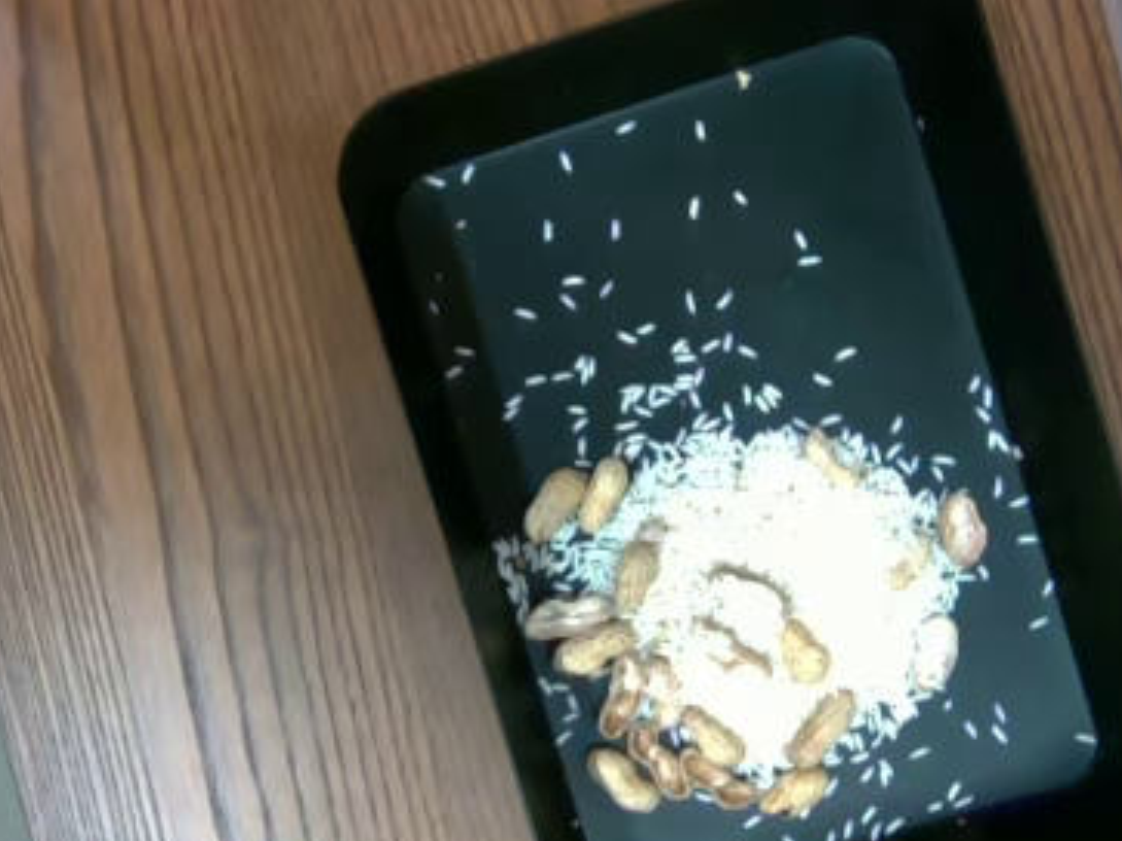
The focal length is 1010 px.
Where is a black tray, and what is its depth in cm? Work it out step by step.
Position in the image: (867, 153)
Opposite edges: (457, 563), (1085, 376)
Size in pixels = √((1085 − 457)² + (563 − 376)²) = 655 px
Actual size ≈ 19.2 cm
Depth = focal length × actual size ÷ size in pixels = 1010 × 19.2 ÷ 655 = 29.6 cm
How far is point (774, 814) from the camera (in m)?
0.324
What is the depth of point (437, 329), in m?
0.328
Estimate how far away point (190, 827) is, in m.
0.340
